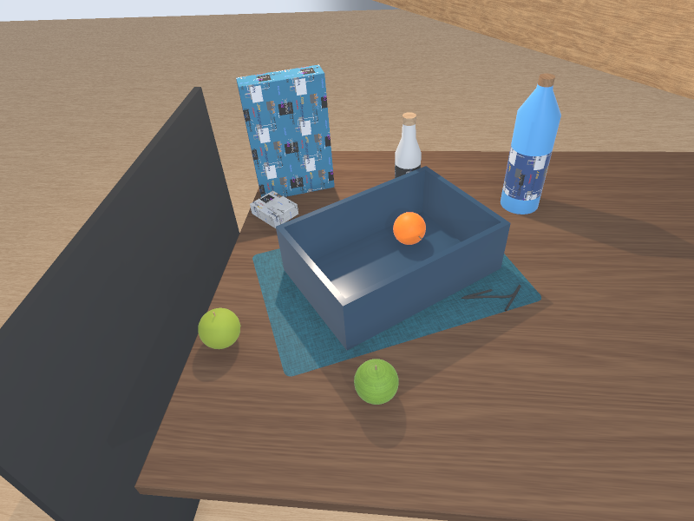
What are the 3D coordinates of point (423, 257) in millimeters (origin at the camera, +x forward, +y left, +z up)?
(1055, -166, 7)

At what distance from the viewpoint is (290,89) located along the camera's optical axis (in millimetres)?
1081

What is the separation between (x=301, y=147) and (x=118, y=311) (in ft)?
1.809

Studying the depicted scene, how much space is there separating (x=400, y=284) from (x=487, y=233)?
0.206 metres

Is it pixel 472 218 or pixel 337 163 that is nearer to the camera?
pixel 472 218

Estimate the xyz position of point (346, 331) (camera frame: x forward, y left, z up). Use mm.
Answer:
(851, 1, -124)

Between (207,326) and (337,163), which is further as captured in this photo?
(337,163)

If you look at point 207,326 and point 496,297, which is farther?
point 496,297

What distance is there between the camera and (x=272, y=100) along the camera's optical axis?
108.7cm

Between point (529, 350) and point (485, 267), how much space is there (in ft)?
0.635

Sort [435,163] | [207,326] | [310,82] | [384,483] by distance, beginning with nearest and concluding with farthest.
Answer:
[384,483], [207,326], [310,82], [435,163]

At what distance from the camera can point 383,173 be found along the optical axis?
1.317 metres

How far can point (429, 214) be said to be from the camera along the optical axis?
1152 millimetres

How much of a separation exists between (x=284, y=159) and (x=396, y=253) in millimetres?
367

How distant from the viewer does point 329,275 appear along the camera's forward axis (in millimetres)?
1030

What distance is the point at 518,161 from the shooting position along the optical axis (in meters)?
1.074

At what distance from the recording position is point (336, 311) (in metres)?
0.848

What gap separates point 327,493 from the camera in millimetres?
701

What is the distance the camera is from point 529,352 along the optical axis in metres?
0.860

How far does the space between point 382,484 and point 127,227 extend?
0.703 metres

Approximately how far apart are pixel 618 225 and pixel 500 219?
13.83 inches

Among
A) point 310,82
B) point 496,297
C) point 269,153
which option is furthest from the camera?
point 269,153

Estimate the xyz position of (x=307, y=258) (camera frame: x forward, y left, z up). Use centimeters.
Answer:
(89.8, 7.3, 0.4)
